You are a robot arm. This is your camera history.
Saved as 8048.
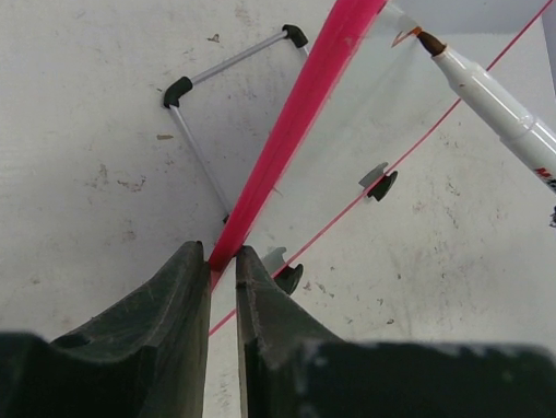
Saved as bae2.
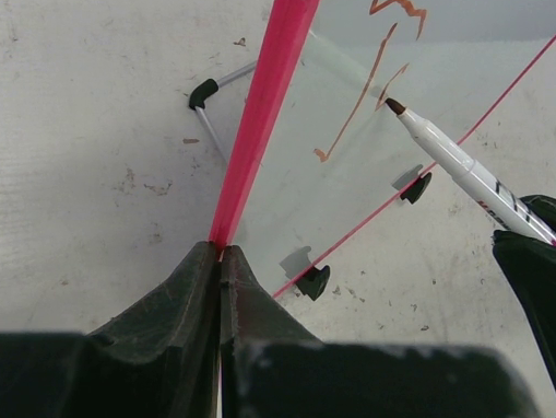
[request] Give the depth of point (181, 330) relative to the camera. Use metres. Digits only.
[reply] 0.080
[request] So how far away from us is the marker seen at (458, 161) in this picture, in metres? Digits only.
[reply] 0.160
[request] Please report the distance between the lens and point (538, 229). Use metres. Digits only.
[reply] 0.167
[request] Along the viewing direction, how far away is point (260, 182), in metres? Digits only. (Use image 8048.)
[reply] 0.113
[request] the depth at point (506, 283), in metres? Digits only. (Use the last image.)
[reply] 0.533
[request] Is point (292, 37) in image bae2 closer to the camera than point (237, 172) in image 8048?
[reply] Yep
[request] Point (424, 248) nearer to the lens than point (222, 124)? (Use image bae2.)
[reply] Nope
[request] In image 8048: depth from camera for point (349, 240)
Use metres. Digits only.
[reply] 0.431
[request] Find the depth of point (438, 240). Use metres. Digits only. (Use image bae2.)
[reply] 0.472
